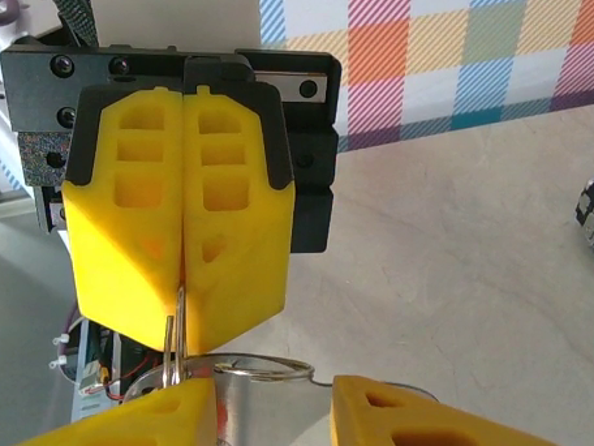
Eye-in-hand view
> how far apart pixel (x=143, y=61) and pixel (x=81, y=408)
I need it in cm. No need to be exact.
Just about 44 cm.
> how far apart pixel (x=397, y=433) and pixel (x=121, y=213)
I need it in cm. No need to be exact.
Just about 6 cm.
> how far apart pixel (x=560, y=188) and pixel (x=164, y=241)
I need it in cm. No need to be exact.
Just about 69 cm.
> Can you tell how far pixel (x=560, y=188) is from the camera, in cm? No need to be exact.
It's roughly 68 cm from the lens.
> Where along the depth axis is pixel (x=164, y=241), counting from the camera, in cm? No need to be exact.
I'd estimate 10 cm.
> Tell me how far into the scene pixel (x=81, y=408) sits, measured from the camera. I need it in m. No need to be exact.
Approximately 0.49 m.
